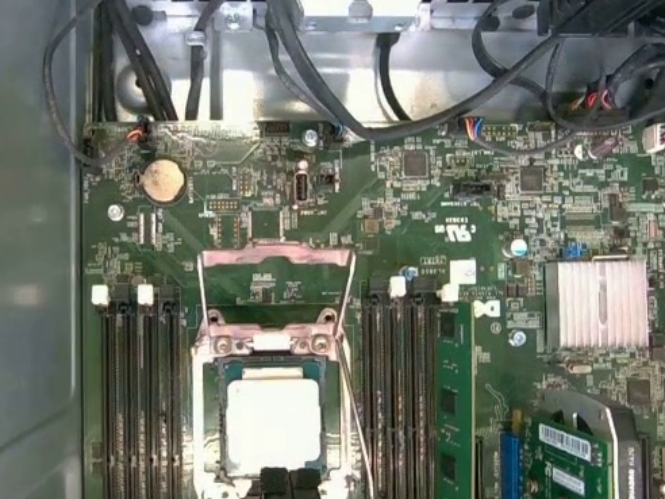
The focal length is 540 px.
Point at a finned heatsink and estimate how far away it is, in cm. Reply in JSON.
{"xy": [595, 298], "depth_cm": 25.5}
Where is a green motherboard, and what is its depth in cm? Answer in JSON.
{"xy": [312, 296], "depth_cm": 26.0}
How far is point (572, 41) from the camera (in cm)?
27.4
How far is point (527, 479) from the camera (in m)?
0.241
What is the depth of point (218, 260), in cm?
25.8
